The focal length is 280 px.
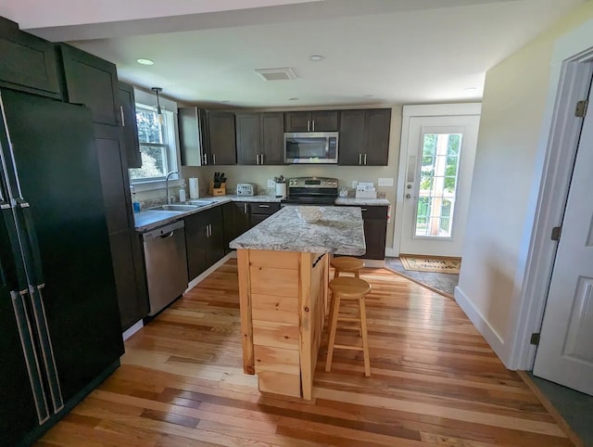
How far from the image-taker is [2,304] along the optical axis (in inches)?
51.2

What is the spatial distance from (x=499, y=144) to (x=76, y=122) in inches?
116

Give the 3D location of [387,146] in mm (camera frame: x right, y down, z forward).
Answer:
(1289, -1080, 4020)

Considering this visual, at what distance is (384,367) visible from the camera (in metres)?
2.06

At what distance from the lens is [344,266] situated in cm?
231

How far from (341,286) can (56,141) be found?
1.87 metres

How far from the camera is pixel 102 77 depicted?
2.03 m

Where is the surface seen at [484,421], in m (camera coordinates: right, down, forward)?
(1.07, 1.13, 1.63)

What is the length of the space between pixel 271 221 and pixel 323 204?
1.93 m

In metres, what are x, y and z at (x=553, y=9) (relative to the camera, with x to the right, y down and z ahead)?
(1.37, -1.14, 1.52)

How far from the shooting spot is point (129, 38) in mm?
1875

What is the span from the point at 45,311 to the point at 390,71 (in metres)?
3.03

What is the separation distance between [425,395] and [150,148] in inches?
147

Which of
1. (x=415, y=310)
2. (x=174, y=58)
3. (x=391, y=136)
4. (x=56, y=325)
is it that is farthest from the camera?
(x=391, y=136)

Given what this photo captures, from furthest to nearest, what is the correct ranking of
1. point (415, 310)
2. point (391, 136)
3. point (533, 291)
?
point (391, 136)
point (415, 310)
point (533, 291)

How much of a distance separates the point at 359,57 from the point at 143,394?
284cm

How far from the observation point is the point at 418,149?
13.5 ft

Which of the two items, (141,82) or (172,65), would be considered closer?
(172,65)

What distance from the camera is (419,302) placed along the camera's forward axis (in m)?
3.00

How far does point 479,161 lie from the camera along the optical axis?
2.59 metres

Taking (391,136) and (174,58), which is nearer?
(174,58)

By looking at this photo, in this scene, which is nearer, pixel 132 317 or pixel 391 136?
pixel 132 317

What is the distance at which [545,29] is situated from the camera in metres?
1.74
